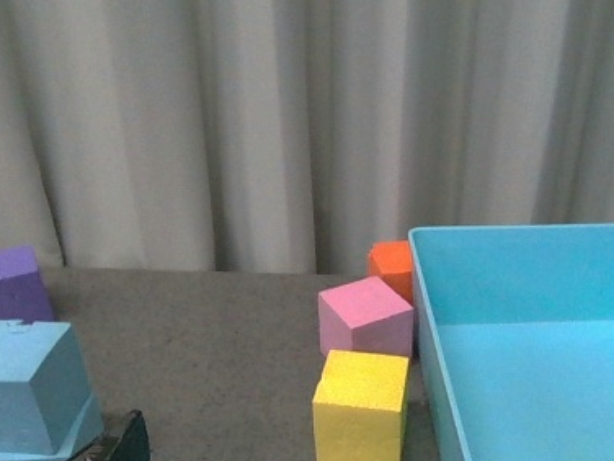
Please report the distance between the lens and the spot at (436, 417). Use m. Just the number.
0.447
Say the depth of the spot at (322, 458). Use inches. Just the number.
17.8
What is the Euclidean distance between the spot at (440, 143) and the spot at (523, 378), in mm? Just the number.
272
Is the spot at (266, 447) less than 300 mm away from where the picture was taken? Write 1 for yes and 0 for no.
0
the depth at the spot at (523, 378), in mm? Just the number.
530
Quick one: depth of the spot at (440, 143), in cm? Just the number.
69.0
